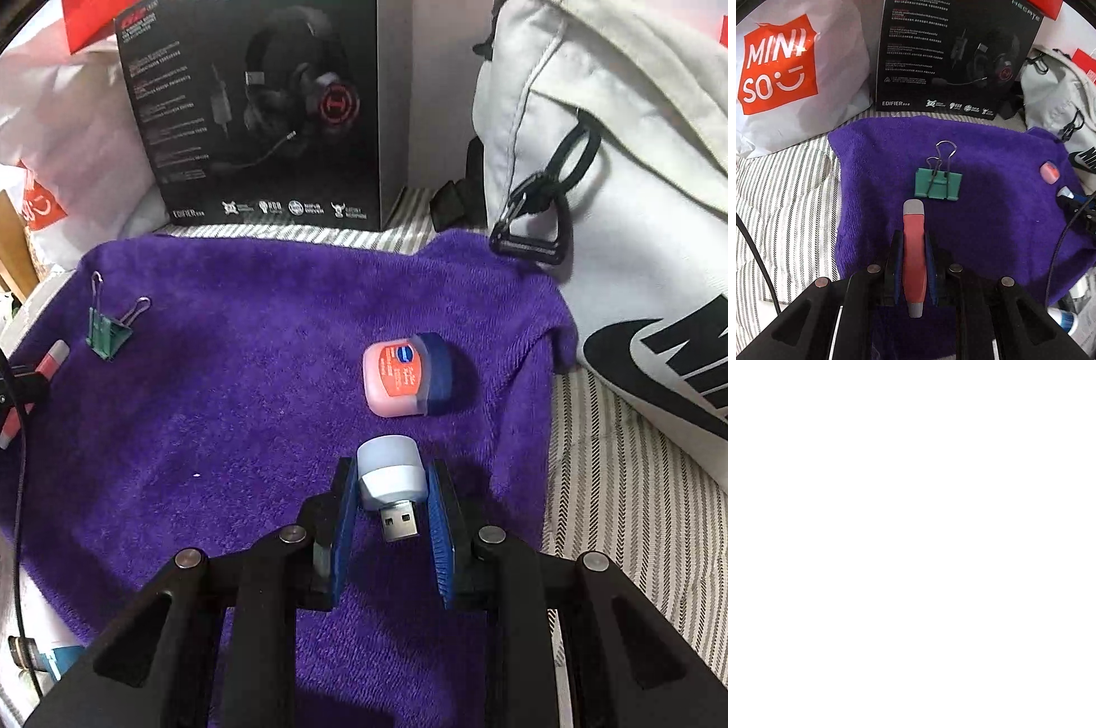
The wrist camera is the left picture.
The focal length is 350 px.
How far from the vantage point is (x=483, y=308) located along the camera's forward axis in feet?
0.484

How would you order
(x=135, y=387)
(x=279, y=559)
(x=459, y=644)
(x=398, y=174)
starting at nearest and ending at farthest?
(x=279, y=559)
(x=459, y=644)
(x=135, y=387)
(x=398, y=174)

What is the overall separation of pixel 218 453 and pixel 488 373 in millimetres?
124

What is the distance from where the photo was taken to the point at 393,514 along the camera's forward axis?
10.5cm

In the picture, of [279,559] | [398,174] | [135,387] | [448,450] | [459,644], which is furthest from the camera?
[398,174]

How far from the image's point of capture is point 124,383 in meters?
0.168

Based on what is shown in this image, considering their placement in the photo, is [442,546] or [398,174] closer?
[442,546]

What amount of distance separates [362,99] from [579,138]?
0.433 ft

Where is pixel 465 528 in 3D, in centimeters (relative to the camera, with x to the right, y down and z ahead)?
(2.6, 4.2, 7.8)

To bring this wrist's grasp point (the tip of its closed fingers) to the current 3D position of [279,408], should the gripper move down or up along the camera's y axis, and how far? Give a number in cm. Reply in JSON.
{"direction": "up", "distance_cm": 2.3}

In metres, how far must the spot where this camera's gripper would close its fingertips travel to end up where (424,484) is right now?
0.023

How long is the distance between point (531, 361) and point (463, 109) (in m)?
0.227

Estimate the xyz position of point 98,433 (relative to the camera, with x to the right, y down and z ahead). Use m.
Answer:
(-0.152, 0.036, 0.150)

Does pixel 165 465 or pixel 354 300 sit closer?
pixel 165 465

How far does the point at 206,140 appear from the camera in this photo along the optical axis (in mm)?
201

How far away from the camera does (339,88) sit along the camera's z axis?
156mm

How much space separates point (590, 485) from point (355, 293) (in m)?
0.145

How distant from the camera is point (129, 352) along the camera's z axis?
0.599 feet

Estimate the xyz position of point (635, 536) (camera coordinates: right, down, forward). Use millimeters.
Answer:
(121, 77, 103)

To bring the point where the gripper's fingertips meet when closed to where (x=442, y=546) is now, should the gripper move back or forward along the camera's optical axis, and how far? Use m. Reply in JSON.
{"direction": "back", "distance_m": 0.048}

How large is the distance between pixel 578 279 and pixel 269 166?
0.699 feet

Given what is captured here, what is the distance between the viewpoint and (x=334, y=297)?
6.85 inches

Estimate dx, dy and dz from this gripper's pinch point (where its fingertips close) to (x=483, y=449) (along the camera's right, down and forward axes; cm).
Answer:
(3.7, -0.8, 0.5)

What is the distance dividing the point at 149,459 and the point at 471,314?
16.9 cm

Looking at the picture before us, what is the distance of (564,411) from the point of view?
0.145 metres

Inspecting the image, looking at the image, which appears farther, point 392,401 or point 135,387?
point 135,387

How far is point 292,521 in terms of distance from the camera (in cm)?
12.2
